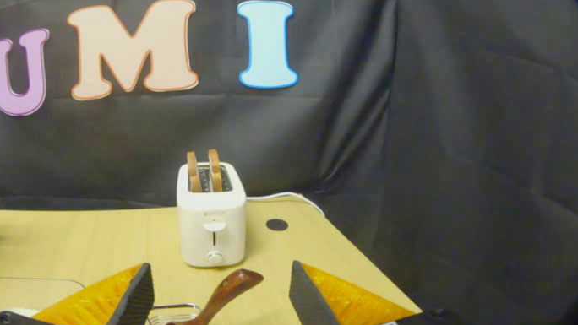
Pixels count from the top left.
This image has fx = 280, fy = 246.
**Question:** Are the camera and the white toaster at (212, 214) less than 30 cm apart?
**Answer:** No

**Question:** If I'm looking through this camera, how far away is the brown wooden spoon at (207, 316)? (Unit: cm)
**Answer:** Looks like 25.3 cm.

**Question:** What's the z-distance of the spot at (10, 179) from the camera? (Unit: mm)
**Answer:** Roughly 543 mm.

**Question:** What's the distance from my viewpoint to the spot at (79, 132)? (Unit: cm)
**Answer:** I'd estimate 62.8 cm.

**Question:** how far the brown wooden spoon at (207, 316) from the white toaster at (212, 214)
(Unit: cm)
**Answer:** Around 21.8 cm, point to point.

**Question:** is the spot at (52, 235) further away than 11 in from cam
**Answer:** Yes

